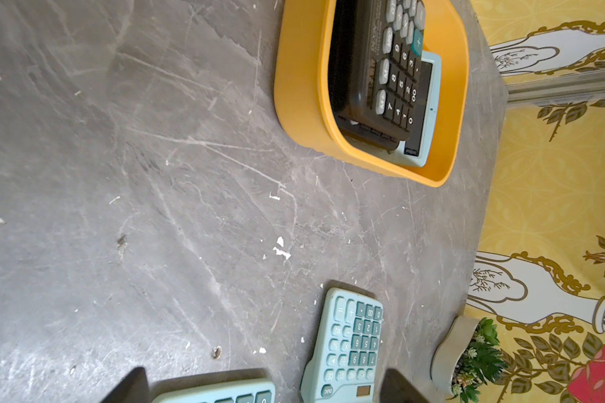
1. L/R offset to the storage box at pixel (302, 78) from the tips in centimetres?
2.9 to the right
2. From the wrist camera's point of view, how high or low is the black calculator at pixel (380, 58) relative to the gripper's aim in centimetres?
8.6 up
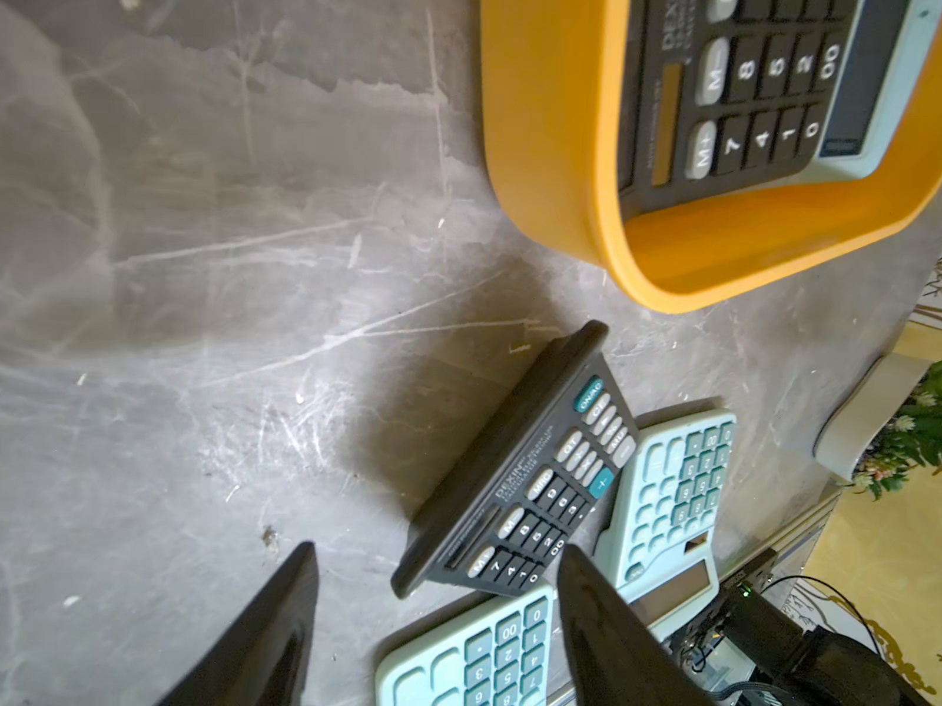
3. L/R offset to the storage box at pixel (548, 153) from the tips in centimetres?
3.0 to the right
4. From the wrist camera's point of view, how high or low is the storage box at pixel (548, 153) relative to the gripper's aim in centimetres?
8.3 up
